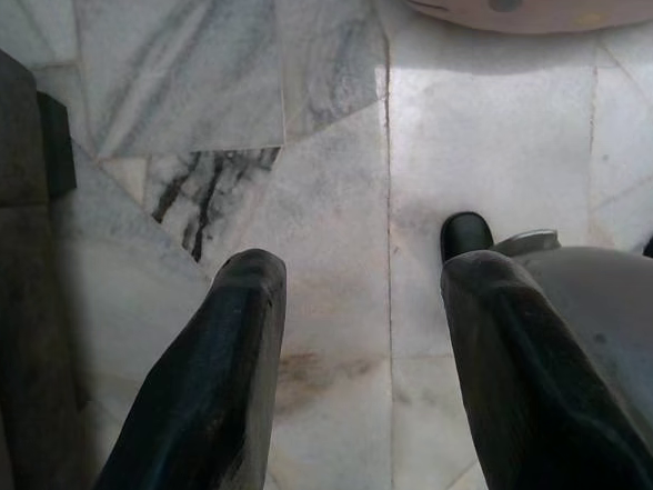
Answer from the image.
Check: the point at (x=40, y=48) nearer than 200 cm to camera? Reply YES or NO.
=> YES
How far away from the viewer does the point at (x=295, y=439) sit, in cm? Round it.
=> 67
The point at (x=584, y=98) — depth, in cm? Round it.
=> 56
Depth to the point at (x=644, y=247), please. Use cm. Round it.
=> 58
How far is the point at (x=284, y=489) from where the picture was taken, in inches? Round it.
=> 27
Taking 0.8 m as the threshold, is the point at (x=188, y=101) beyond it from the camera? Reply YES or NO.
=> NO
